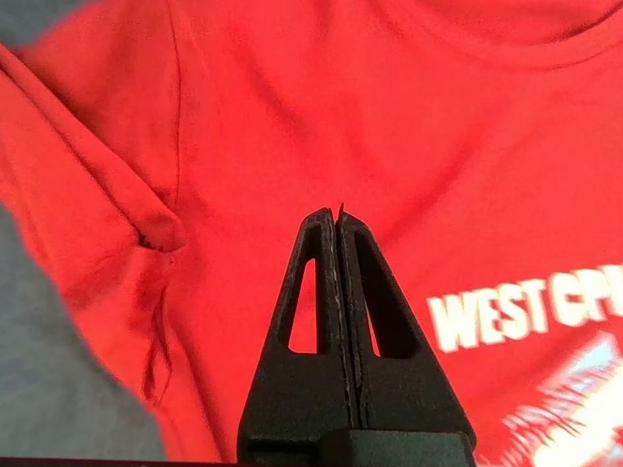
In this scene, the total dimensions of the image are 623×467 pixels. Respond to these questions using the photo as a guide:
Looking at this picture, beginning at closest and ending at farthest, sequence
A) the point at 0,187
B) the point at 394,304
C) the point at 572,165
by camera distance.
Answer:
1. the point at 394,304
2. the point at 0,187
3. the point at 572,165

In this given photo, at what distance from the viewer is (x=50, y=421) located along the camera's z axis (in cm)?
16.0

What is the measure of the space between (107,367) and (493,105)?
0.21 m

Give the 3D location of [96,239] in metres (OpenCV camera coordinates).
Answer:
(-0.078, 0.002, 0.152)

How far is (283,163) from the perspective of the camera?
181 millimetres

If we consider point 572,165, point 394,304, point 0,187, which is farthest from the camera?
point 572,165

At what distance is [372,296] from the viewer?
0.344ft

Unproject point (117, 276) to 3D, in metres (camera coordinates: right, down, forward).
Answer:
(-0.072, 0.016, 0.156)

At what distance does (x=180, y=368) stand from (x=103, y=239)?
5.7cm

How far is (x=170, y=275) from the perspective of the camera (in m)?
0.17

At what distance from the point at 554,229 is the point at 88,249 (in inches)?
8.37

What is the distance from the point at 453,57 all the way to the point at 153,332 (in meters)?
0.18

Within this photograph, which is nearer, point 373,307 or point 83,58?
point 373,307

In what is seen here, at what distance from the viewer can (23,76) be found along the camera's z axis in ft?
0.49

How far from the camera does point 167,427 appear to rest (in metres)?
0.16

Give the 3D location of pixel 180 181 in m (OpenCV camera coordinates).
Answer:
(-0.052, -0.020, 0.167)

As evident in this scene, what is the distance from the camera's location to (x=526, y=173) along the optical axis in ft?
0.70

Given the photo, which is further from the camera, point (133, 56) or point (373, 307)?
point (133, 56)

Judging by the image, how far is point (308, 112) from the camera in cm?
18.5

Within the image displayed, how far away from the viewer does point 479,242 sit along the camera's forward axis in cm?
20.6

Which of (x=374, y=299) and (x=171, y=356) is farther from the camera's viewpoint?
(x=171, y=356)

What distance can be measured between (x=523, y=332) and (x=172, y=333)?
0.16 m

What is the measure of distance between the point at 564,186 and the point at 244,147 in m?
0.16
